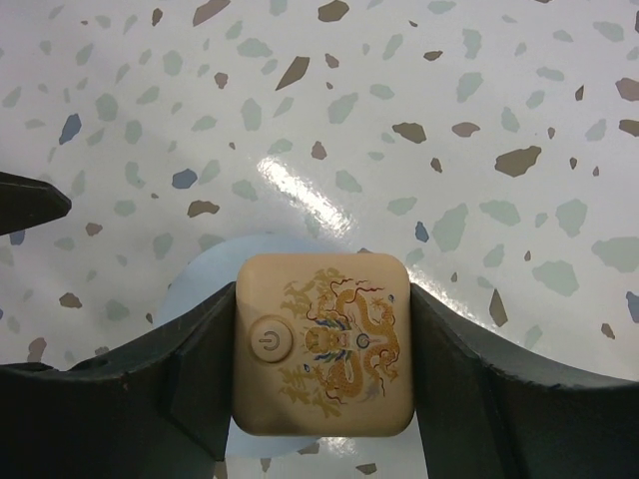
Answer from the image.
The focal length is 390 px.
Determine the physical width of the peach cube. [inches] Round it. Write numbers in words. two inches
